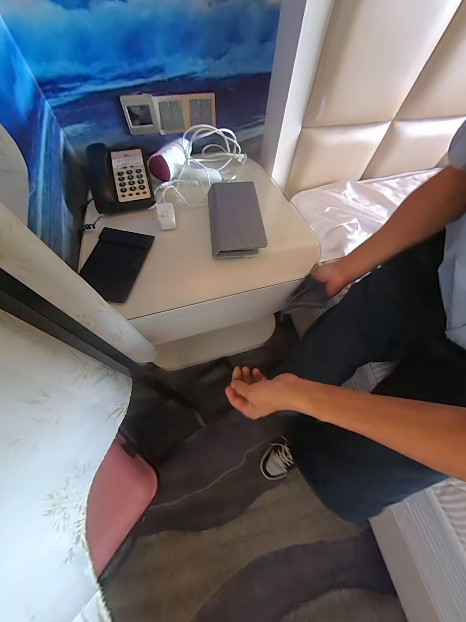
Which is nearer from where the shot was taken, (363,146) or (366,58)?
(366,58)

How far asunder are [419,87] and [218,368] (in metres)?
1.122

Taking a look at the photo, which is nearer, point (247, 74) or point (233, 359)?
point (247, 74)

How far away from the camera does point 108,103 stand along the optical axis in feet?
1.927

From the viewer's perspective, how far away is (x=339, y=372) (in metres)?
0.455

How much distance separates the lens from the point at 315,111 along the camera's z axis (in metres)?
0.624

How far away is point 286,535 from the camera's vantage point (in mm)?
733

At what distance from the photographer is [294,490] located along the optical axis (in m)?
0.789

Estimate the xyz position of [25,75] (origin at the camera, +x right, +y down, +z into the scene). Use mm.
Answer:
(-460, -520, 483)

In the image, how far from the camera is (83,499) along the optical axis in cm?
33.8

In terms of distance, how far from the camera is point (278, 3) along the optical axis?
0.517 m

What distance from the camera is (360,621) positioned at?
27.47 inches

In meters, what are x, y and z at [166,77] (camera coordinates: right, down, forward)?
(-0.176, -0.619, 0.580)

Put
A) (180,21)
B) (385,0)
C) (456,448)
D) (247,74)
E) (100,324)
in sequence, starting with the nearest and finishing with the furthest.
(456,448) → (100,324) → (385,0) → (180,21) → (247,74)

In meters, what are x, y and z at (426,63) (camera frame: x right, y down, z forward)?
(0.492, -0.630, 0.557)

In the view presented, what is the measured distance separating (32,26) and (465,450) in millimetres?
1011

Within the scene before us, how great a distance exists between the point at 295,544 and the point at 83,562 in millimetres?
727

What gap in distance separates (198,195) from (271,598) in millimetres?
1272

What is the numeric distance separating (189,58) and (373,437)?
35.54 inches

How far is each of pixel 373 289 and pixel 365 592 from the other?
93.4 cm

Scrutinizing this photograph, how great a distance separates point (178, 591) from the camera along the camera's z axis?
0.690m

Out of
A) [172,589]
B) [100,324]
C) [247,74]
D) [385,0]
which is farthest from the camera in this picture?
[172,589]

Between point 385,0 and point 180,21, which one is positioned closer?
point 385,0
